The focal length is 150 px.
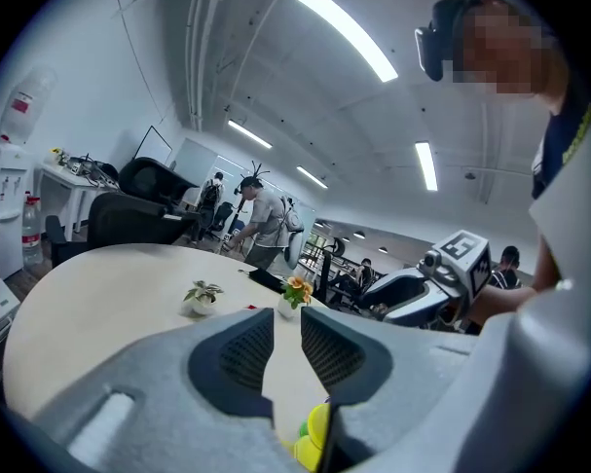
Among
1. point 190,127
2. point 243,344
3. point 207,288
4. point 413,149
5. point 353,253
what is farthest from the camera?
point 353,253

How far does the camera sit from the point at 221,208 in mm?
3740

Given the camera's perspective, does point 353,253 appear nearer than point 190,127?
No

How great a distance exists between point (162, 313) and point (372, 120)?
373.1 cm

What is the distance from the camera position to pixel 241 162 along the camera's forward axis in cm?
409.7

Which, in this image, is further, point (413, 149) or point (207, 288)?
point (413, 149)

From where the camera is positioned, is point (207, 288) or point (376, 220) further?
point (376, 220)

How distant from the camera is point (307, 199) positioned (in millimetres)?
5582

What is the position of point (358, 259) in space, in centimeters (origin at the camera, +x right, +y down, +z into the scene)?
(239.6, 86.5, 532.0)

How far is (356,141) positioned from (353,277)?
321.0cm

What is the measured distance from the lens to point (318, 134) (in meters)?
3.469

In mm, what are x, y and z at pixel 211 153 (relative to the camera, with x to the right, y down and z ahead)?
(-2435, -2458, 3591)

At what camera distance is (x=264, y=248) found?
1481 mm

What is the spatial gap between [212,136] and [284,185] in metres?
2.804

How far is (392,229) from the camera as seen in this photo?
372.2 centimetres

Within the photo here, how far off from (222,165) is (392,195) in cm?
518.2

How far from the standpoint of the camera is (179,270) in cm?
43.0

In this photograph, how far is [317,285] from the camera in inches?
58.94

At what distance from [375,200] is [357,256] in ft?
7.114

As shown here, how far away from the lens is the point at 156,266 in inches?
14.33

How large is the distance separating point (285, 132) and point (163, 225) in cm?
425.9

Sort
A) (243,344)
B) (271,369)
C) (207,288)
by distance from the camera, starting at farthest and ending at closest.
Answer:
(207,288) → (271,369) → (243,344)

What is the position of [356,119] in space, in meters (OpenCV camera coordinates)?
(1.303, -2.435, 2.466)
